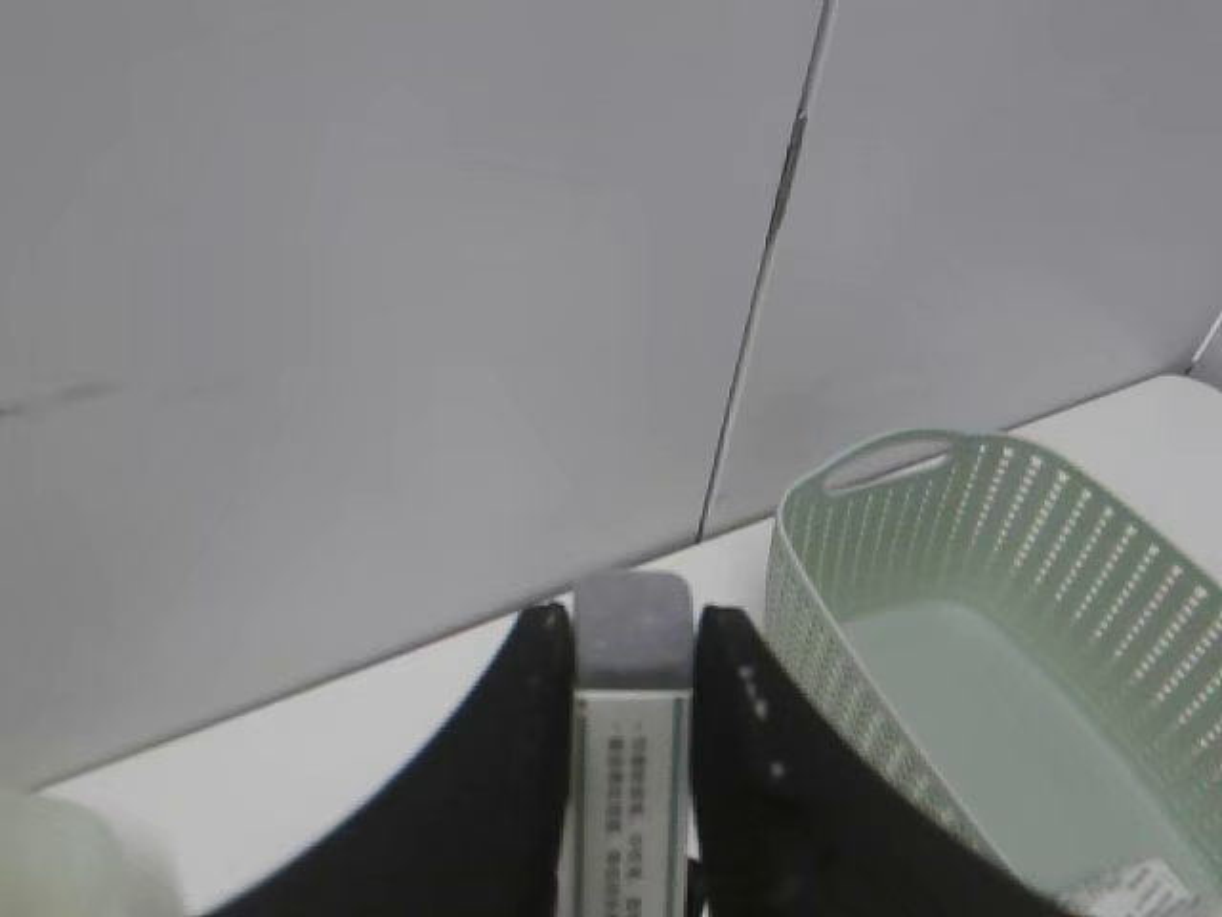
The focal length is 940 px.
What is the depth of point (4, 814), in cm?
28.8
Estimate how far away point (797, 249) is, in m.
0.368
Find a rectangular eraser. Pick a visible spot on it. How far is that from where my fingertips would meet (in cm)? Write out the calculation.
Where the fingertips would meet: at (632, 701), depth ≈ 12.0 cm
Rectangular eraser: at (634, 631), depth ≈ 11.2 cm
Forward = object depth − fingertip depth = 11.2 − 12.0 = -0.8 cm
Right of the fingertips ≈ 0.0 cm
Down from the fingertips ≈ -1.1 cm
Distance = √(forward² + right² + down²) = √((-0.8)² + 0.0² + (-1.1)²) = 1.4 cm
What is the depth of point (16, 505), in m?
0.276
